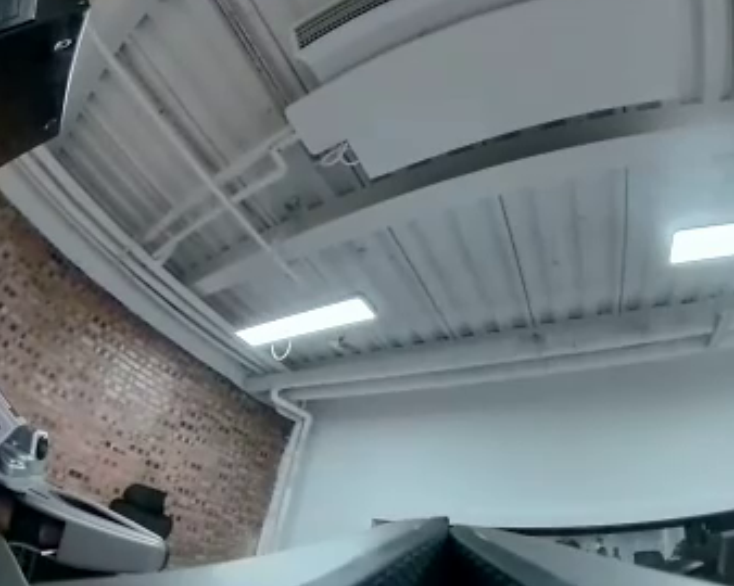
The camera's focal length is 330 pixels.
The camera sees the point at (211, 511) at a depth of 231.0 centimetres.
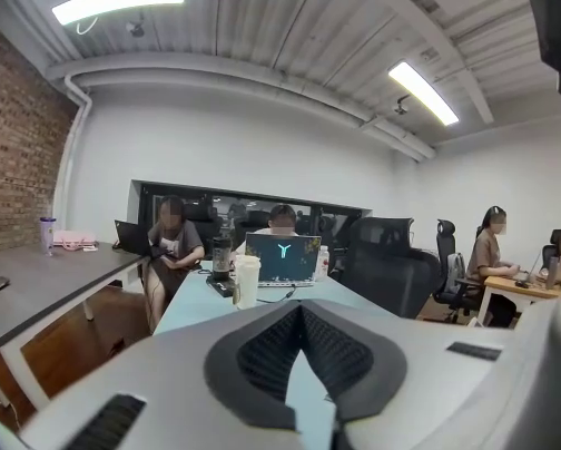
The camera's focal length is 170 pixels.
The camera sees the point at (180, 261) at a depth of 117.8 centimetres.
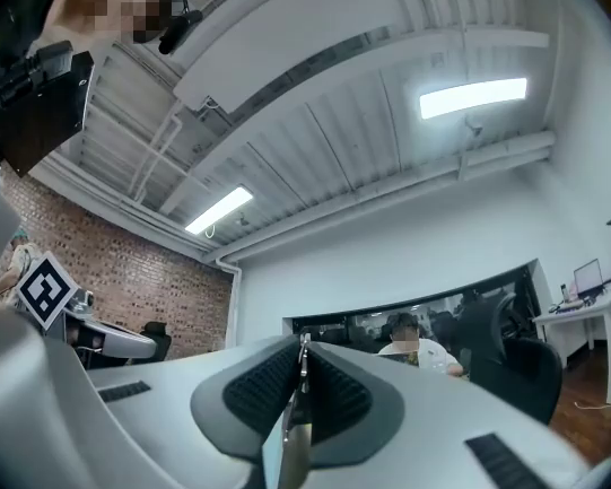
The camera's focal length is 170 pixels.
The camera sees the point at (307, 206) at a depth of 238.8 centimetres.
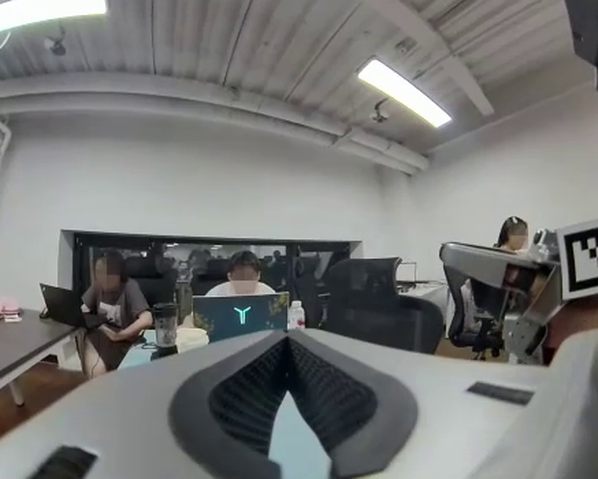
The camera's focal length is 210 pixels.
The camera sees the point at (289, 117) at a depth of 162.3 centimetres.
